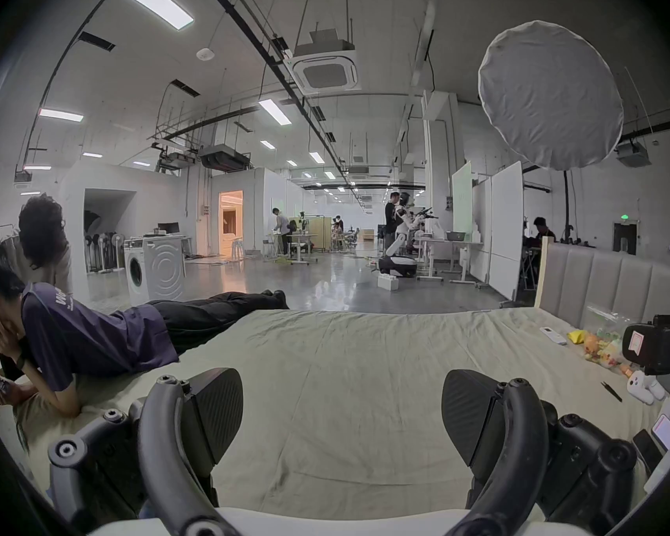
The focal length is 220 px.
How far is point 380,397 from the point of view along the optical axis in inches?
17.61

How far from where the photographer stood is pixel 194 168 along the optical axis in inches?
240.68

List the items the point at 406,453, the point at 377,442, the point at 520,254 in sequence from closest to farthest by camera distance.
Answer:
the point at 406,453 → the point at 377,442 → the point at 520,254

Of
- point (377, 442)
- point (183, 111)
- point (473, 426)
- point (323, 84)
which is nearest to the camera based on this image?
point (473, 426)

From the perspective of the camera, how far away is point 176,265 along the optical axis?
2247mm

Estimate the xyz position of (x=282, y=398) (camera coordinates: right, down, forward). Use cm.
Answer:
(-12.3, 29.8, 44.6)

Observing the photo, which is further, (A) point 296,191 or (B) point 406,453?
(A) point 296,191

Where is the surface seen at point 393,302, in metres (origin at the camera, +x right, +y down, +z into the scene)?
(0.707, 0.423, 2.630)

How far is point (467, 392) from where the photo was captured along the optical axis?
0.078 m

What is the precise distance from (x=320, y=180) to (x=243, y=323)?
7.475 m

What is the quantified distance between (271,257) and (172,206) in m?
3.877

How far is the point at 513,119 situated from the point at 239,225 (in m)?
7.683

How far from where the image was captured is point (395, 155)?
23.014ft

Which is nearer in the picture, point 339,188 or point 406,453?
point 406,453

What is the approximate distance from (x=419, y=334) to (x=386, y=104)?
6872mm

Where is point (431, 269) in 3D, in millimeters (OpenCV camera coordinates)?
(1803, 26, 3913)

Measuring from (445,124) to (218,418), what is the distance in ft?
23.324

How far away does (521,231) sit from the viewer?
6.553ft

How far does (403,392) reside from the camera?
457 millimetres

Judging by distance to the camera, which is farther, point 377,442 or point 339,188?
point 339,188

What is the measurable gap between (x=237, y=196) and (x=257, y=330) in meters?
7.409

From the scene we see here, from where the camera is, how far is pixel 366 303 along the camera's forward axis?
8.758 feet

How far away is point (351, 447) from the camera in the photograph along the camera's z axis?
1.027ft
